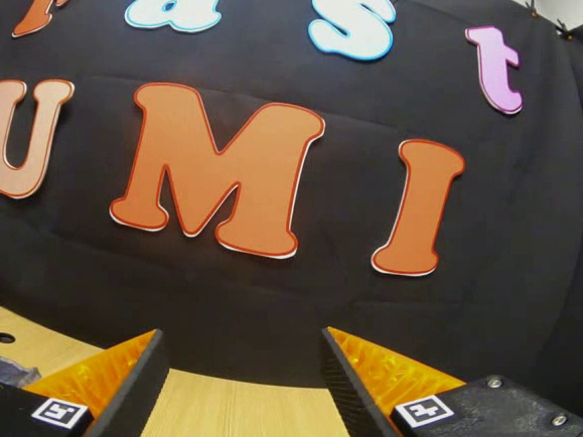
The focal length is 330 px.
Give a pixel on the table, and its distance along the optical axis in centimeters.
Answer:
[237,433], 46.5 centimeters

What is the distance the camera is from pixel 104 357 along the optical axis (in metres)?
0.10

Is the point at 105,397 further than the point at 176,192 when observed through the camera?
No

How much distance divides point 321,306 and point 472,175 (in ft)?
1.45

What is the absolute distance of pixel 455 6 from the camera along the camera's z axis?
0.57 m

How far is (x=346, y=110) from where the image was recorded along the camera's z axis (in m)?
0.56

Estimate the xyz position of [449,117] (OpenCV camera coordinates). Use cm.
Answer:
(34.5, -23.0, 59.3)

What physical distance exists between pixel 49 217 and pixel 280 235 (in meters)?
0.47

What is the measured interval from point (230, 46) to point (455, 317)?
2.696ft

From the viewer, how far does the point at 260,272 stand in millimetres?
580

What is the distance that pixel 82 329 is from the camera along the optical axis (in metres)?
0.58

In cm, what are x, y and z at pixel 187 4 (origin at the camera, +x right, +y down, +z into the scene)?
(-20.1, -51.3, 51.1)

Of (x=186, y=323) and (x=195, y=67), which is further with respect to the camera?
(x=186, y=323)

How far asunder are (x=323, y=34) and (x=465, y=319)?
2.566 feet

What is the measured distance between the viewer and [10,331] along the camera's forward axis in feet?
1.64

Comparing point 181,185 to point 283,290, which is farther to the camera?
point 283,290

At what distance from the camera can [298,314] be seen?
60.5cm

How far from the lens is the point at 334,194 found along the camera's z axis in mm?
575
